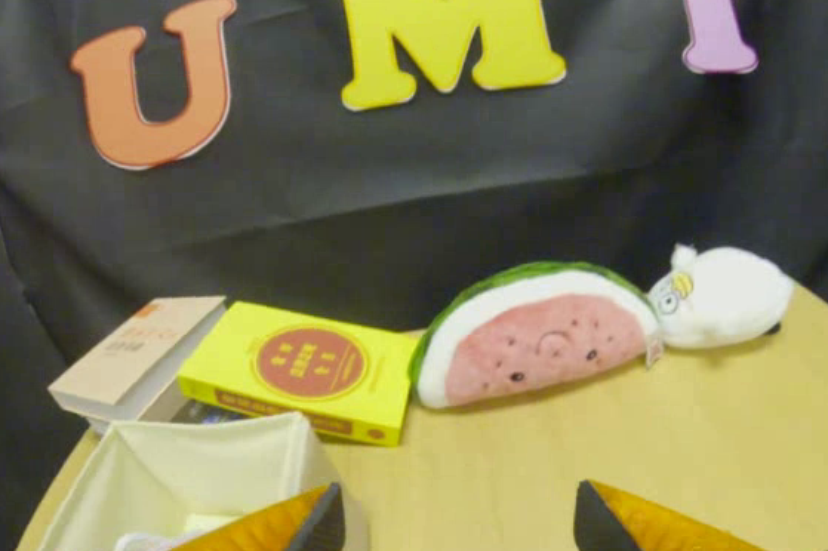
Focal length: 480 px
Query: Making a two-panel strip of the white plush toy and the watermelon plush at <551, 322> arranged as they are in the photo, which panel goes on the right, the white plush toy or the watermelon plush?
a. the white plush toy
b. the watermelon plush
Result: a
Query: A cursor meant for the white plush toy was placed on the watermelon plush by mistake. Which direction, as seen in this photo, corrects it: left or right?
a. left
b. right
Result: b
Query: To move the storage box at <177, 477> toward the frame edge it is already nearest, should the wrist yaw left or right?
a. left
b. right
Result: b
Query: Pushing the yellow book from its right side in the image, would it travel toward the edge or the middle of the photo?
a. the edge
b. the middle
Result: a
